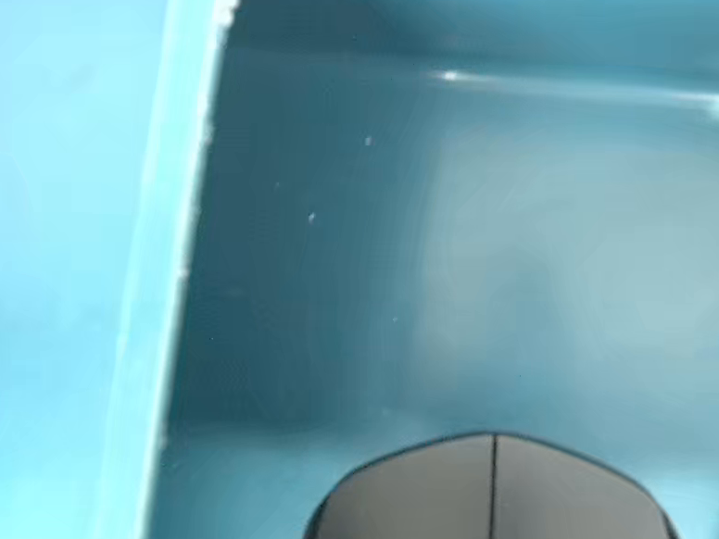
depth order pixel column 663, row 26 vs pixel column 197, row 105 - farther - pixel column 663, row 26
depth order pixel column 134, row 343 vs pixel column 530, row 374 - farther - pixel column 530, row 374
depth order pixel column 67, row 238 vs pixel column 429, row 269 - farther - pixel column 429, row 269
